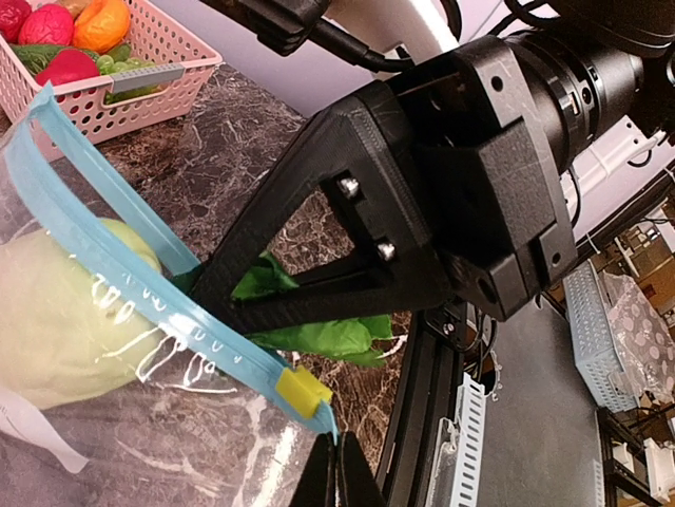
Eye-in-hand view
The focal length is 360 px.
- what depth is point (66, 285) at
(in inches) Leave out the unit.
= 3.3
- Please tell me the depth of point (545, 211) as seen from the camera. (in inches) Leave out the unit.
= 2.9
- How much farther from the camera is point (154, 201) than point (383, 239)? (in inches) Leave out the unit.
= 7.5
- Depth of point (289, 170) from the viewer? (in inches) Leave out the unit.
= 3.6
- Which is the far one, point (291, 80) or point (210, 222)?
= point (291, 80)
